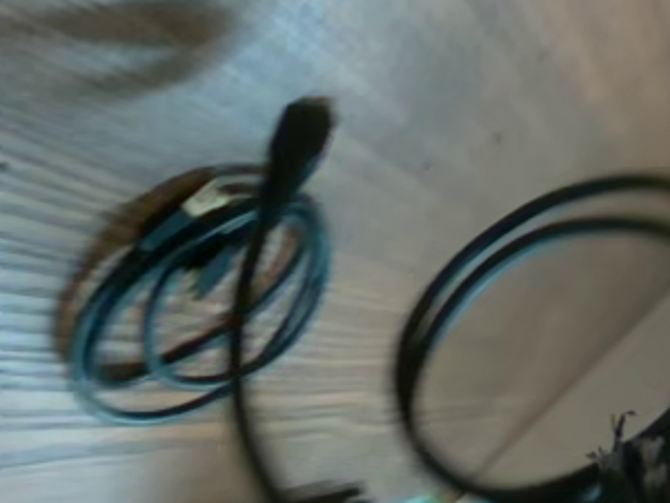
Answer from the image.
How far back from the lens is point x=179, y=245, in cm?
Point x=179, y=245 sits about 23.3 cm away.
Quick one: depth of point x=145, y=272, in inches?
It's roughly 9.2 in from the lens.
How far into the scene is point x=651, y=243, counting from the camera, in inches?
I'd estimate 26.5 in.
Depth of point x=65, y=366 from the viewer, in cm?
Estimated at 26.4 cm.
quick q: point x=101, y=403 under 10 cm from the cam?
nope
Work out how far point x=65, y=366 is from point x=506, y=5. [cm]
Somewhere around 21.4 cm.
